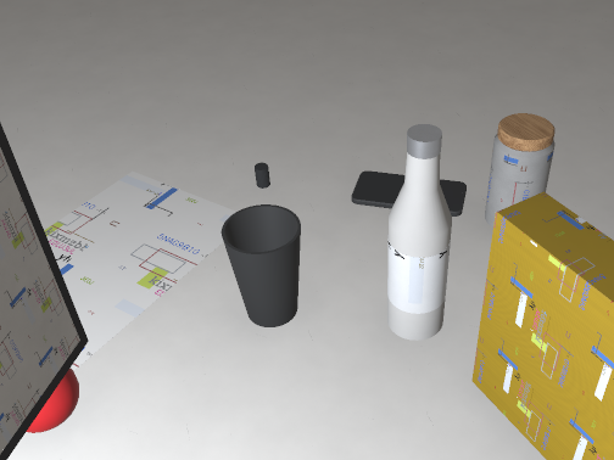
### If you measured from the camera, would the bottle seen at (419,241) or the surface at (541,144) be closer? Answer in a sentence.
Looking at the bottle seen at (419,241) and the surface at (541,144), what sits nearer the lens is the bottle seen at (419,241).

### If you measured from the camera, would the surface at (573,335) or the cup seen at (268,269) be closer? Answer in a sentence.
Looking at the surface at (573,335) and the cup seen at (268,269), what sits nearer the lens is the surface at (573,335).

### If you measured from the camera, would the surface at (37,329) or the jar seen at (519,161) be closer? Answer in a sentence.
Looking at the surface at (37,329) and the jar seen at (519,161), what sits nearer the lens is the surface at (37,329).

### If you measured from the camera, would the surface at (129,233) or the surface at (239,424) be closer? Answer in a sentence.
Looking at the surface at (129,233) and the surface at (239,424), what sits nearer the lens is the surface at (239,424).

